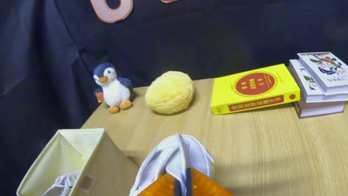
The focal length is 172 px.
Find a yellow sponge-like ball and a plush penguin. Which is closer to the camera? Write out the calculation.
Yellow sponge-like ball: at (169, 93), depth ~ 53.4 cm
Plush penguin: at (112, 87), depth ~ 65.9 cm
Compare the depths: 53.4 < 65.9
Answer: yellow sponge-like ball
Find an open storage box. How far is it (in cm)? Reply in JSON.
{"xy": [103, 165], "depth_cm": 29.0}
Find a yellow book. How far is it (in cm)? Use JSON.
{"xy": [254, 88], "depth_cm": 47.5}
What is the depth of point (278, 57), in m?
0.613
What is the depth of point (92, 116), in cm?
71.8
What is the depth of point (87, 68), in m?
0.987
